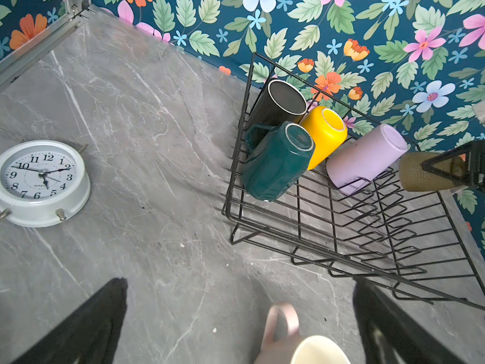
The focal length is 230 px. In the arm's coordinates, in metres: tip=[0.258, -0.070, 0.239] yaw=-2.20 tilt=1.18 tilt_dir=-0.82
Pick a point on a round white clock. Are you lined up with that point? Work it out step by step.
Round white clock: pixel (40, 181)
Spot straight below the gripper: (151, 335)
Error right in the image: about -0.153 m
Error up in the image: about 0.125 m
Image right, in the arm's axes = (cos(yaw), sin(yaw)) = (cos(-2.20), sin(-2.20)) = (-0.589, -0.808)
Image up, in the arm's axes = (-sin(yaw), cos(yaw)) = (0.808, -0.589)
Move = error right * image right + error up * image up = -0.153 * (-0.589, -0.808) + 0.125 * (0.808, -0.589) = (0.191, 0.050) m
Goal = tip + move = (0.258, -0.070) + (0.191, 0.050) = (0.449, -0.020) m
Distance to move = sqrt(0.191^2 + 0.050^2) = 0.197 m
Lined up (within 0.02 m)? 0.197 >= 0.02, so no
